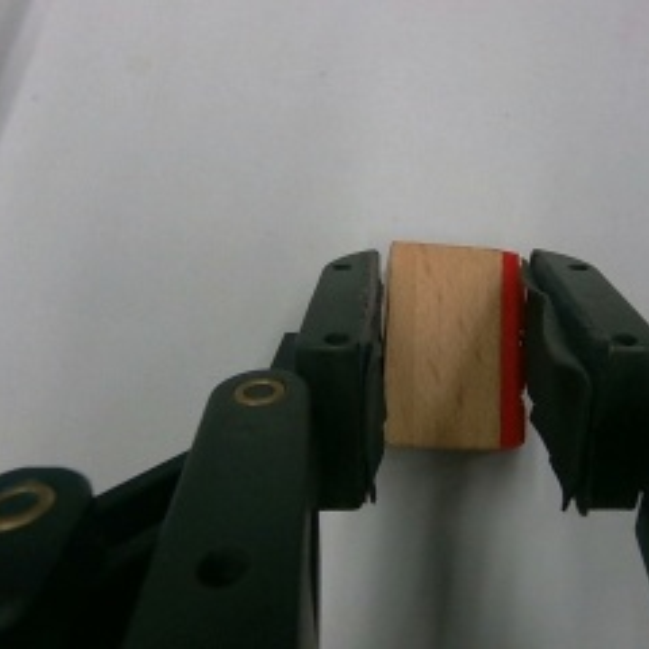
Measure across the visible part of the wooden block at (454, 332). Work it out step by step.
Physical span ≈ 3.3 cm
Opposite edges: (454, 247), (454, 447)
Span in the image = 447 − 247 = 200 px
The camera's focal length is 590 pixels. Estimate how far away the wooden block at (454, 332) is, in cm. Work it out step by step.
Distance = focal length × physical span ÷ span in the image = 590 × 3.3 ÷ 200 = 9.7 cm
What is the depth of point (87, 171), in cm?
11.8
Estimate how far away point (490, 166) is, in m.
0.129
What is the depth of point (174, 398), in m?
0.110
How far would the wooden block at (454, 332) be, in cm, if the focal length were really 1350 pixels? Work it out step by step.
Distance = focal length × physical span ÷ span in the image = 1350 × 3.3 ÷ 200 = 22.3 cm
